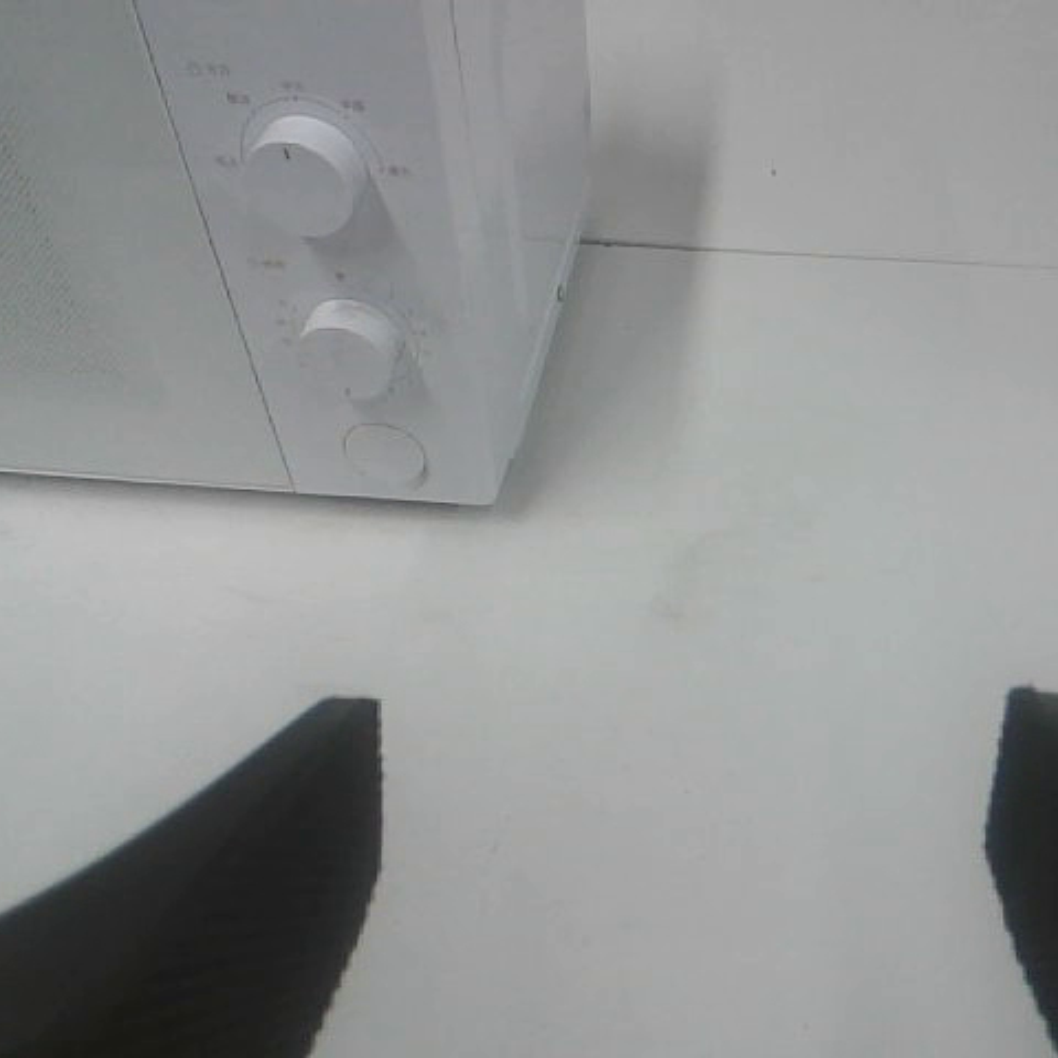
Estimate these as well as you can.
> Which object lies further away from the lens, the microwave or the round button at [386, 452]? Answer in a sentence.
Out of the microwave and the round button at [386, 452], the one further from the camera is the round button.
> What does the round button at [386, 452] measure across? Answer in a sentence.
In reality, the round button at [386, 452] is 35 mm wide.
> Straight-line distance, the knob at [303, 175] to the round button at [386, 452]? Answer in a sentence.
The knob at [303, 175] and the round button at [386, 452] sit about 138 mm from each other.
